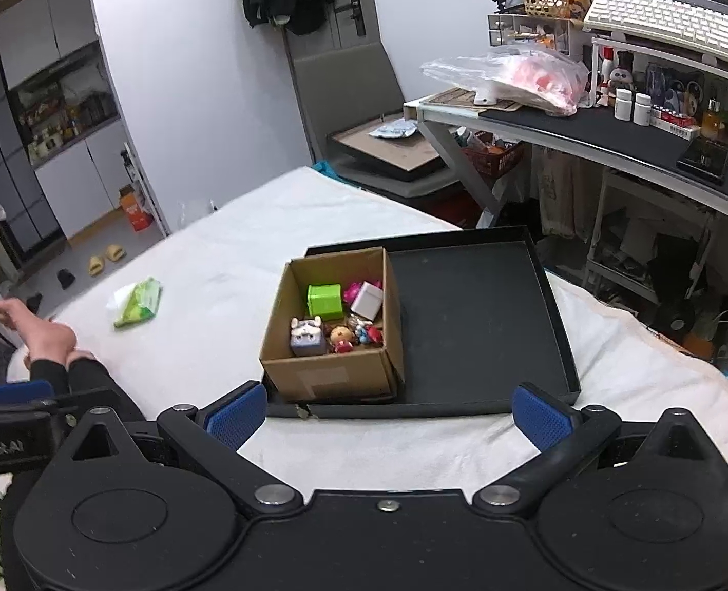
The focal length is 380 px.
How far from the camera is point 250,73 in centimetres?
163.0

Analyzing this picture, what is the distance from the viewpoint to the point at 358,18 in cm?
119.5

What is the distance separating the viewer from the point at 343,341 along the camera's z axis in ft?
1.701

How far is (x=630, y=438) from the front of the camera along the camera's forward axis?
0.070 meters

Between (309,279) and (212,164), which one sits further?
(212,164)

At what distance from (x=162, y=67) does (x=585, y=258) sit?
1.916m

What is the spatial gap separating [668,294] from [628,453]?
2.802ft

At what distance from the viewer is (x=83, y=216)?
7.654ft

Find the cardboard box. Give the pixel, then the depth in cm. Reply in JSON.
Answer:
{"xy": [326, 375], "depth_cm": 42.9}

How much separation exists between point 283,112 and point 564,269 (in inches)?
61.95

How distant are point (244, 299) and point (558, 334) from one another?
0.526m

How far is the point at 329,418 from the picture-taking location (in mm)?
458

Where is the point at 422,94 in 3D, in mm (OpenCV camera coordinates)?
(195, -703, 1197)

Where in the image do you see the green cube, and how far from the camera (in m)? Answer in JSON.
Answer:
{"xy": [325, 300], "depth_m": 0.550}

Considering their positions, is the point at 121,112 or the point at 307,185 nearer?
the point at 307,185

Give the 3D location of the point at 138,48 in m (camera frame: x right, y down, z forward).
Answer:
(-1.053, -1.110, 1.247)

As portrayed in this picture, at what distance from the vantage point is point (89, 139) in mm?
2098

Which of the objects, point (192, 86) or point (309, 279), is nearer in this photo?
point (309, 279)

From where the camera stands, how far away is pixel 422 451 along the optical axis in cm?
40.2
